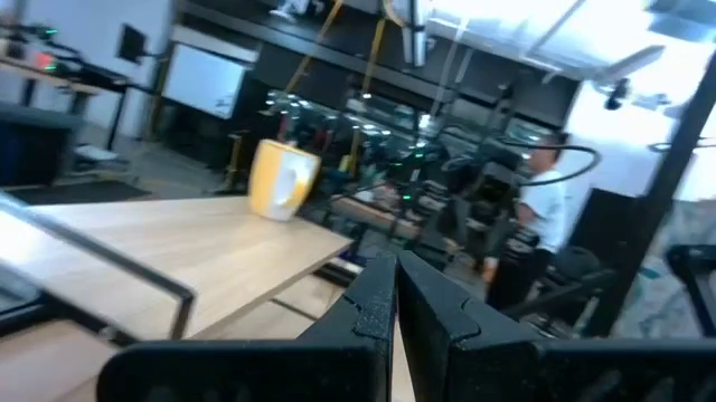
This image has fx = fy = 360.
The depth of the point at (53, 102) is 326 centimeters.
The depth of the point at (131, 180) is 335 centimeters.
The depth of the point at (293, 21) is 443 centimeters.
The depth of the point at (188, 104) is 479 centimeters.
